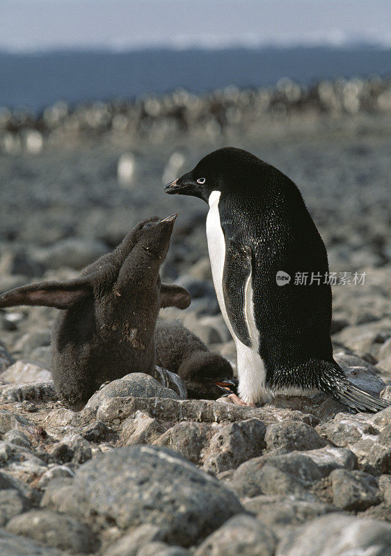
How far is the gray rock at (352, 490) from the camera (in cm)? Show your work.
Edge pixels: (331, 491), (380, 491)
Real size ≈ 16.3 cm
Size in the image = 380 − 331 = 49 px
Focal length ≈ 1340 px
Distance from the camera = focal length × real size ÷ size in the image = 1340 × 16.3 ÷ 49 = 445.8 cm
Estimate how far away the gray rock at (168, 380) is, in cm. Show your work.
Edge pixels: (154, 369), (187, 392)
Real size ≈ 22.1 cm
Size in the image = √((187 − 154)² + (392 − 369)²) = 40 px
Distance from the camera = focal length × real size ÷ size in the image = 1340 × 22.1 ÷ 40 = 740.4 cm
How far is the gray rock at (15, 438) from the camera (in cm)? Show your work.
Edge pixels: (4, 435), (30, 444)
Real size ≈ 11.0 cm
Size in the image = √((30 − 4)² + (444 − 435)²) = 28 px
Distance from the camera = focal length × real size ÷ size in the image = 1340 × 11.0 ÷ 28 = 526.4 cm
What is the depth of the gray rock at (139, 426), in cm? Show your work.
Edge pixels: (121, 429), (164, 429)
Real size ≈ 17.5 cm
Size in the image = 164 − 121 = 43 px
Distance from the camera = focal length × real size ÷ size in the image = 1340 × 17.5 ÷ 43 = 545.3 cm
